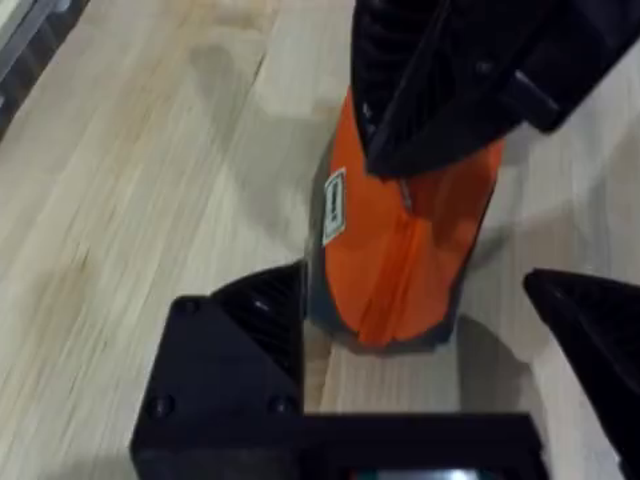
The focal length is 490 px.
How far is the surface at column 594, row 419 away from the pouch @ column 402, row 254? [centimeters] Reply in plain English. Measured point to point, the surface at column 594, row 419 and the pouch @ column 402, row 254 are 14.9 cm apart.
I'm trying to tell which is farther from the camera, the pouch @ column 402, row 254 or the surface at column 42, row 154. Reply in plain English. Between the pouch @ column 402, row 254 and the surface at column 42, row 154, the more distant from the lens is the surface at column 42, row 154.
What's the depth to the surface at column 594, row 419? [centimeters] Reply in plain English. The surface at column 594, row 419 sits 25.9 cm from the camera.
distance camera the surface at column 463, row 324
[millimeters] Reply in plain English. Seen from the camera, the surface at column 463, row 324 lies at a depth of 278 mm.
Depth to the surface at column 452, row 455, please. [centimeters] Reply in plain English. The surface at column 452, row 455 appears at a camera distance of 9.8 cm.
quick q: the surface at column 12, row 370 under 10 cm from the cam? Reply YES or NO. NO
